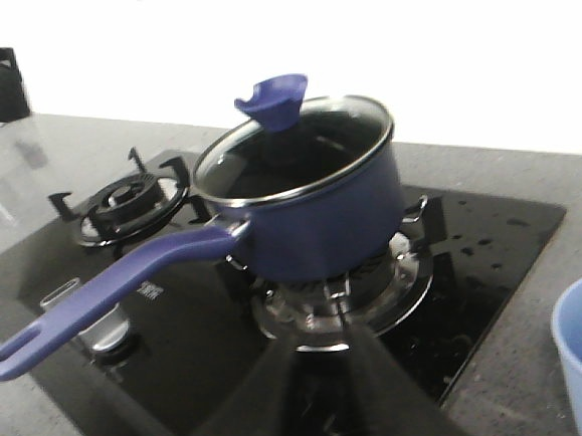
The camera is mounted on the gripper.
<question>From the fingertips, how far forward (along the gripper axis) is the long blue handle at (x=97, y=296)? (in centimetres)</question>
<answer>15.8 cm.</answer>
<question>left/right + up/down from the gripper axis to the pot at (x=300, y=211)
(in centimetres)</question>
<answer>1.5 cm left, 3.6 cm down.</answer>
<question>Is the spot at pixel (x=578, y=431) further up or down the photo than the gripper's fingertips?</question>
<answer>Down.</answer>
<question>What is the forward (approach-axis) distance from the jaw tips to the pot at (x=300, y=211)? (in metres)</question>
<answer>0.224 m.</answer>
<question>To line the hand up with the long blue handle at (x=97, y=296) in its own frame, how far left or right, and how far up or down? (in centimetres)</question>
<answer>13.0 cm left, 6.5 cm down.</answer>
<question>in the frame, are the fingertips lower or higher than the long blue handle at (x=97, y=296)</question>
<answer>Lower.</answer>
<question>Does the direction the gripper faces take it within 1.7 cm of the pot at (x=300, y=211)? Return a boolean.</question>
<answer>False</answer>
